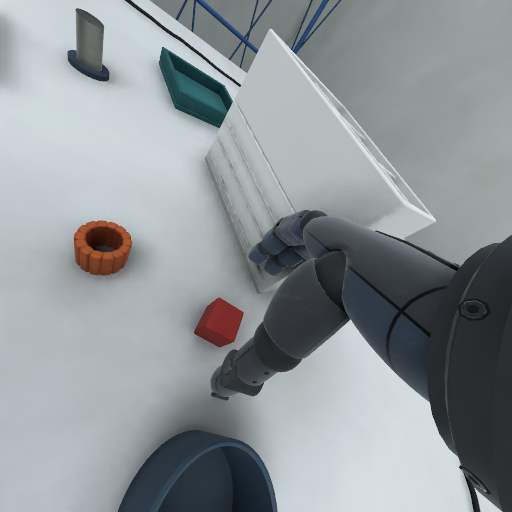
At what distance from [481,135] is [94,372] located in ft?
4.846

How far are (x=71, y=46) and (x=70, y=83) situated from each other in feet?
0.274

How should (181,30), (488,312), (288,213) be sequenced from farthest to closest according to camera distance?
(181,30), (288,213), (488,312)

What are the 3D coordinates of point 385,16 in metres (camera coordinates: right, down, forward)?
(0.732, -1.354, 1.117)

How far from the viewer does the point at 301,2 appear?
1.414 metres

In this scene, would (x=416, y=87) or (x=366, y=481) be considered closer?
(x=366, y=481)

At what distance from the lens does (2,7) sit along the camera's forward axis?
0.217 m

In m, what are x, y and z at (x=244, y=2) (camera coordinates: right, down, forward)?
(-0.076, -1.685, 1.313)

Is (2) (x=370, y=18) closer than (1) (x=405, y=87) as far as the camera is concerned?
No

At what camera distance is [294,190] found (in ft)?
0.599

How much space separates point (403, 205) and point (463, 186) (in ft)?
4.054

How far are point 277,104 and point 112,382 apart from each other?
0.261 metres

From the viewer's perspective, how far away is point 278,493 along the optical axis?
146 millimetres

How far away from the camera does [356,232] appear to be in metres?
0.074

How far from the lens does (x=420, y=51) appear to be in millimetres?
1017

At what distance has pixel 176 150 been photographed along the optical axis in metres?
0.271

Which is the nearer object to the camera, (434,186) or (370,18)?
(434,186)

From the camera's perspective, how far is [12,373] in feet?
0.340

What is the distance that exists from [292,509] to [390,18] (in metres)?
1.927

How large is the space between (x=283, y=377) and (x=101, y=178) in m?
0.260

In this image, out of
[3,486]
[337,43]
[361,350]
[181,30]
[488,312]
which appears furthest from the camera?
[337,43]

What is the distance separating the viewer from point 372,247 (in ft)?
0.204

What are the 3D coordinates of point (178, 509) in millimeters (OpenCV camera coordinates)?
(-44, 144, 112)
